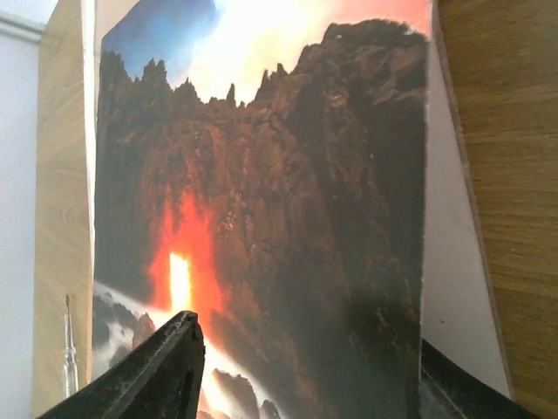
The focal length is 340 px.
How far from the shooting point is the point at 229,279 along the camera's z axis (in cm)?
15.0

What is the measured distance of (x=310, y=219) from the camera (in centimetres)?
11.5

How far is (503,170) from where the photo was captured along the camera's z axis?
0.08 meters

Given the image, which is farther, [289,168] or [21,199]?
[21,199]

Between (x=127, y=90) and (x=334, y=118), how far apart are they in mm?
193

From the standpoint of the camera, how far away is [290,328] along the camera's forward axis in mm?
120

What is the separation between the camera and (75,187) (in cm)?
37.8

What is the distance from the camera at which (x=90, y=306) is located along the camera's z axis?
32.2 cm

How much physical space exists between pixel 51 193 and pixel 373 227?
51.9cm

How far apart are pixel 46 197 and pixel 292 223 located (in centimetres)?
52.3

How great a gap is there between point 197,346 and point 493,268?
0.08 metres

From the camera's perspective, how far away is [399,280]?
89 mm

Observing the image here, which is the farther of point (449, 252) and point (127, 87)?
point (127, 87)

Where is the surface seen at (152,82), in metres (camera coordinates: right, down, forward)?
(-0.080, -0.080, 0.212)

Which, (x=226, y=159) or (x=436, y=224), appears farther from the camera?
(x=226, y=159)

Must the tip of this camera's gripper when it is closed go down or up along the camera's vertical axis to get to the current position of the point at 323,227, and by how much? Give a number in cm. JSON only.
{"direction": "up", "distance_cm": 2.8}

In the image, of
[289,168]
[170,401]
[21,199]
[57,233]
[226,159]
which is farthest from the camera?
[21,199]

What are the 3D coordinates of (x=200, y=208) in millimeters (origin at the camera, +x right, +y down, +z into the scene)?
(-40, -1, 169)

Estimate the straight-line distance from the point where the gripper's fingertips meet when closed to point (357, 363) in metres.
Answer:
0.02

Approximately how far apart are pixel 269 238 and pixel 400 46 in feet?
0.25

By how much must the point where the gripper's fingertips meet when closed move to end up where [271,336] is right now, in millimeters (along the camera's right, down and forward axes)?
(-4, 14, 33)

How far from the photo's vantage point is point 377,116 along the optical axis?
97mm

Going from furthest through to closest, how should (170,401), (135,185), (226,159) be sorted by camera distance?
(135,185) > (226,159) > (170,401)

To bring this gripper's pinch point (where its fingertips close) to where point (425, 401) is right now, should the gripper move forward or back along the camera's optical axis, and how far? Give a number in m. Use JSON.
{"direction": "back", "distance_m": 0.037}

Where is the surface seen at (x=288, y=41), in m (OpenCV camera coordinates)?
(0.003, -0.063, 0.127)

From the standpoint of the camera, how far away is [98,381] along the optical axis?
5.8 cm
